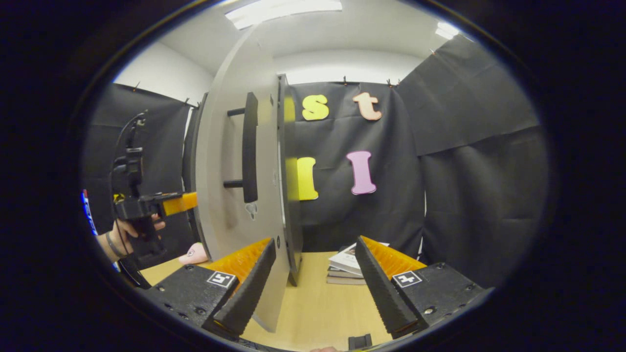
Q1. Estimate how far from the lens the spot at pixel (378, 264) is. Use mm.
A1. 90

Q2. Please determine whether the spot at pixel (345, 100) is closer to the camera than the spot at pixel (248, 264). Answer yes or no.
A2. no

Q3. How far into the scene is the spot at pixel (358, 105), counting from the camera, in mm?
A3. 1006

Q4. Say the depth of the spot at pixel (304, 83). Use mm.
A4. 1074

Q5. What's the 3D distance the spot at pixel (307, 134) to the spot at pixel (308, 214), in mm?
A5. 590

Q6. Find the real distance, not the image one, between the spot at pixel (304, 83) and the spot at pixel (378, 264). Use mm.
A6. 1387

